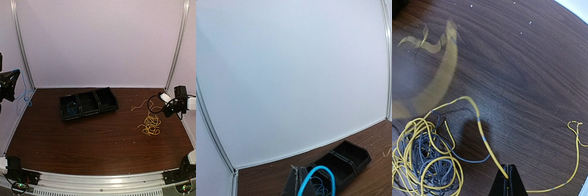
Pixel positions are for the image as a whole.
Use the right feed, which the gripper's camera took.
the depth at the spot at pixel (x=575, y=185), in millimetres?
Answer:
162
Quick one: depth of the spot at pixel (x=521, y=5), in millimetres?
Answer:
231
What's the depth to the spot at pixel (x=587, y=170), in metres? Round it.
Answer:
0.17
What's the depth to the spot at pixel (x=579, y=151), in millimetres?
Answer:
176
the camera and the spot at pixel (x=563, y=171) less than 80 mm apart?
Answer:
no
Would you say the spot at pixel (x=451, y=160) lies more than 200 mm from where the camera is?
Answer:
no
